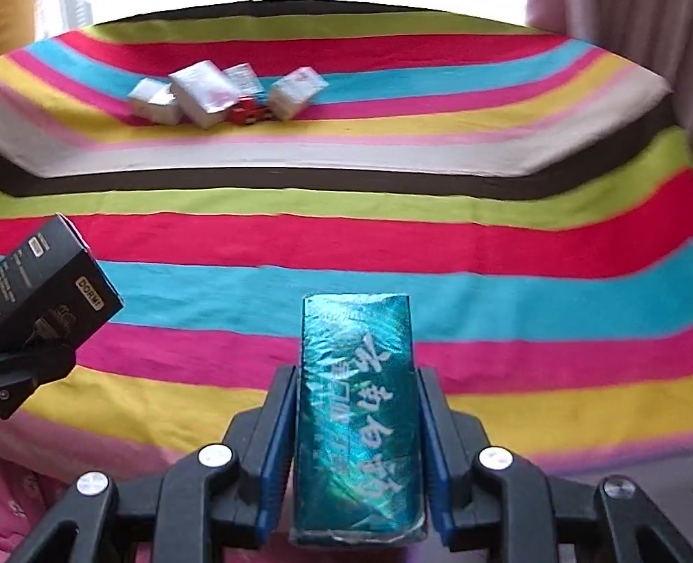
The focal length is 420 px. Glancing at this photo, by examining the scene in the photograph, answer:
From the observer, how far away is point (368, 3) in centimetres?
54.1

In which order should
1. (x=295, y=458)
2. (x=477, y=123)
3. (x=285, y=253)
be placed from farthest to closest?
(x=477, y=123)
(x=285, y=253)
(x=295, y=458)

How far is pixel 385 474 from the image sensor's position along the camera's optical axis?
9.4cm

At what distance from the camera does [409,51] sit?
54.9 cm

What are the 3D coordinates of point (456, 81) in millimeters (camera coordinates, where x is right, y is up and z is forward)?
(150, 274, 514)

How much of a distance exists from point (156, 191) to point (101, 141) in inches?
8.17

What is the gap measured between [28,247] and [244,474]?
190 millimetres

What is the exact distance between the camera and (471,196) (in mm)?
385

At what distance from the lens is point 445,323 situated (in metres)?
0.28

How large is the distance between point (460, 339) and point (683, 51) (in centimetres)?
51.7

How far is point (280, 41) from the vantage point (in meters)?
0.57

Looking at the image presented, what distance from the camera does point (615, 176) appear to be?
340 millimetres

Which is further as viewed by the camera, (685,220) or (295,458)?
(685,220)

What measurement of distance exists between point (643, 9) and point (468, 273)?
1.523 feet

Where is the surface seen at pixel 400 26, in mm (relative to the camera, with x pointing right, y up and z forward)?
(79, 386, 547)

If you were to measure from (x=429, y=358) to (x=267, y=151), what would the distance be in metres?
0.31

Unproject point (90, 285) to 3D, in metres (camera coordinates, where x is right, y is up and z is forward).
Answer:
(-0.131, -0.003, 0.186)

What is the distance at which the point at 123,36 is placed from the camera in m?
0.55

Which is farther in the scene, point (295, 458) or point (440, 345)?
point (440, 345)

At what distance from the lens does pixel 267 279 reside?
307 millimetres

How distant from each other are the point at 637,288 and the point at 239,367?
1.031 feet

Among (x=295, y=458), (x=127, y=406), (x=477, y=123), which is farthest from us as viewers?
(x=477, y=123)

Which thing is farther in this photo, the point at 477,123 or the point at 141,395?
the point at 477,123
